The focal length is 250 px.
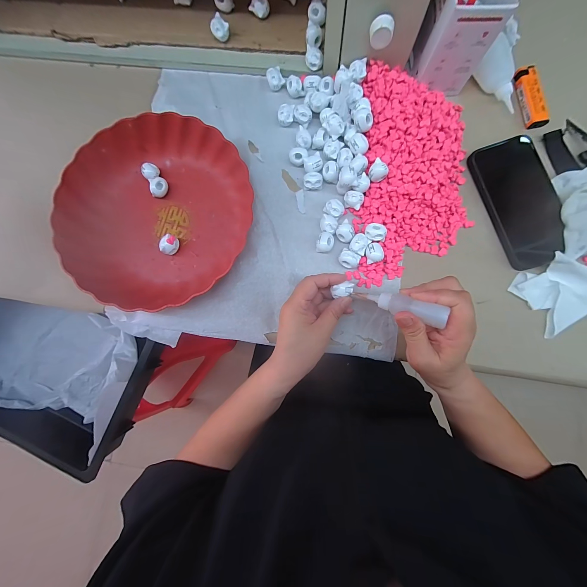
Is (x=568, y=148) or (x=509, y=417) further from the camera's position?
(x=568, y=148)

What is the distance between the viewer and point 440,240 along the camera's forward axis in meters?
0.317

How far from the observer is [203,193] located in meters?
0.344

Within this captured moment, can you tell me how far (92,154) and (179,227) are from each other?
139 millimetres

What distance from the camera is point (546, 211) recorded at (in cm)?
30.9

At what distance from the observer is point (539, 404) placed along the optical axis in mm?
1047

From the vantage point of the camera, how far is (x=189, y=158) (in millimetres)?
346

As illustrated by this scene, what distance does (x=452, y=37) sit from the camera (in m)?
0.272

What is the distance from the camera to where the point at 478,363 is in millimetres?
307

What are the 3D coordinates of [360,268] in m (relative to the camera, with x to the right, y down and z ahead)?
(0.086, -0.032, 0.318)

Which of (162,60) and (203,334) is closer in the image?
(203,334)

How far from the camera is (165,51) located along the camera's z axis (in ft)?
1.192

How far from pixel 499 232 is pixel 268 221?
0.962 ft

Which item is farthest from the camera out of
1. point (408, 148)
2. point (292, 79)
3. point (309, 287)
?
point (292, 79)

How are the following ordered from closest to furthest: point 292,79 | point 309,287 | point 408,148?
1. point 309,287
2. point 408,148
3. point 292,79

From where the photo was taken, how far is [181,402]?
96.4 centimetres

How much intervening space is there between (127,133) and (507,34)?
0.510 m

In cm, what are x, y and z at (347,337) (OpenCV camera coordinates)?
(6.8, 5.5, 31.0)

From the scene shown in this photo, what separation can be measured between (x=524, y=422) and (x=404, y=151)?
1379 mm

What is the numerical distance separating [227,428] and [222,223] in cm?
25.5

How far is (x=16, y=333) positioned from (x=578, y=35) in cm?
119.9

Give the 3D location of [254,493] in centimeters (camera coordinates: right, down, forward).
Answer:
(-3.2, 16.4, 20.3)

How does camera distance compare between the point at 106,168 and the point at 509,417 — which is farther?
the point at 106,168
